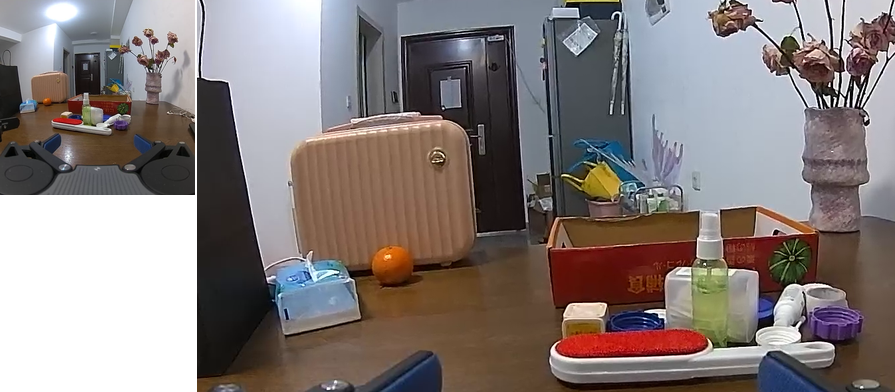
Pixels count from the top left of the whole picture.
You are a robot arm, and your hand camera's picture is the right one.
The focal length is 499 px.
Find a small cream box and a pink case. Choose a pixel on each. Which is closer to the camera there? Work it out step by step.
Small cream box: at (585, 316), depth ≈ 45.7 cm
Pink case: at (384, 194), depth ≈ 73.8 cm
Depths: 45.7 < 73.8
Answer: small cream box
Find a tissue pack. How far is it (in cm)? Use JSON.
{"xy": [317, 298], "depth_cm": 51.3}
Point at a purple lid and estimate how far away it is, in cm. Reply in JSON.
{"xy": [836, 323], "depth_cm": 42.4}
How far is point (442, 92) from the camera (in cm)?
477.3
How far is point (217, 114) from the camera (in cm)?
48.6
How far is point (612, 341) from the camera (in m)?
0.403
